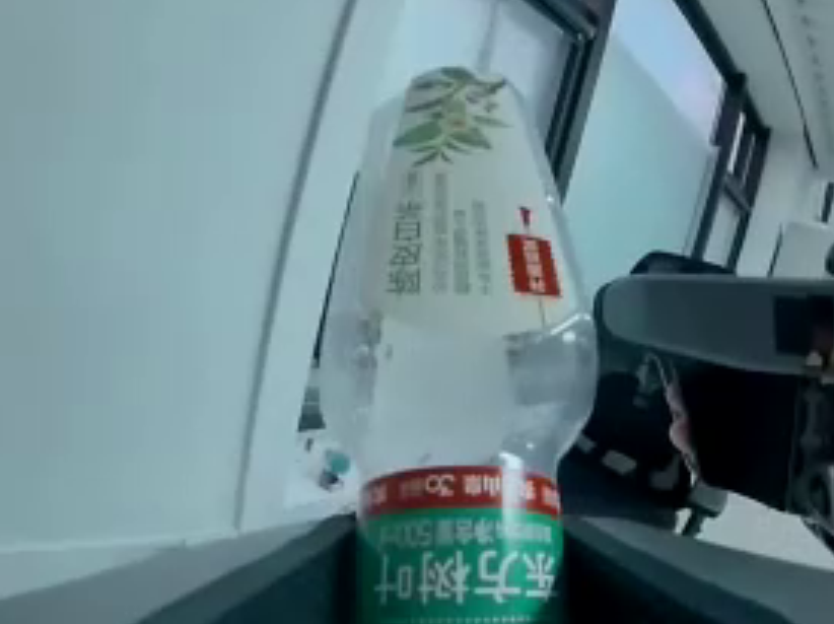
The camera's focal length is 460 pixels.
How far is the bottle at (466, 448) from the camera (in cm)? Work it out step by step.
Real span ≈ 4.5 cm
Edges: (345, 448), (567, 448)
Apparent span = 567 − 345 = 222 px
Depth = focal length × real span ÷ apparent span = 460 × 4.5 ÷ 222 = 9.3 cm
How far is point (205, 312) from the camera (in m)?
0.703
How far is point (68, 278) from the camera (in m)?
0.548
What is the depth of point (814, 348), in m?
0.126
